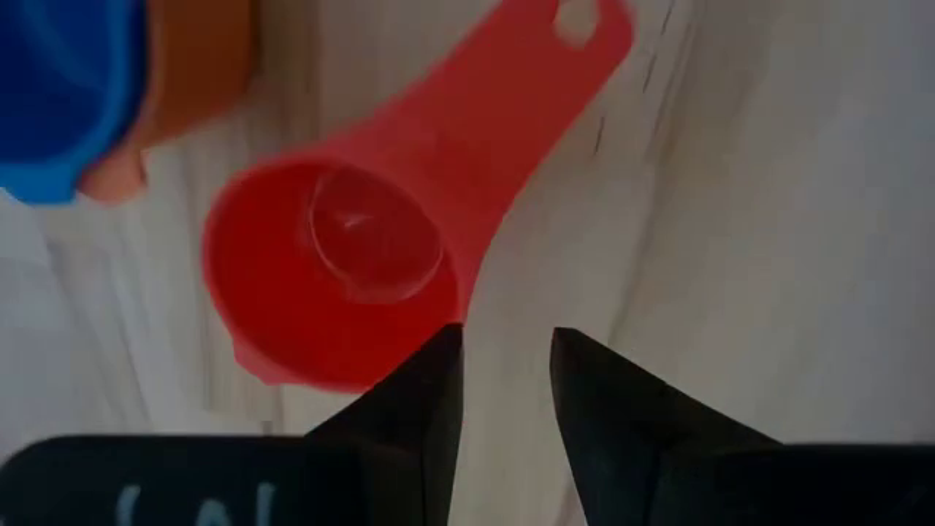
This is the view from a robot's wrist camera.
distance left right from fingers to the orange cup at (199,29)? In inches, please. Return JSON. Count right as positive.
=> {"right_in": -3.1}
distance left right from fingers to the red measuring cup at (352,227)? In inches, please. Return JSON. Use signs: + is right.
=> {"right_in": -2.0}
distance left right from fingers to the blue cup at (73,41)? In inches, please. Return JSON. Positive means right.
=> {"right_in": -5.0}
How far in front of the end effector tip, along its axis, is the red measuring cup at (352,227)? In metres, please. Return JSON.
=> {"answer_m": 0.064}
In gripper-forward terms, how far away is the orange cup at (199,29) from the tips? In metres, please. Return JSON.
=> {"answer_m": 0.035}
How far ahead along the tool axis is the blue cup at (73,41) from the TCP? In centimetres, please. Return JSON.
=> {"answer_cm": 5.5}
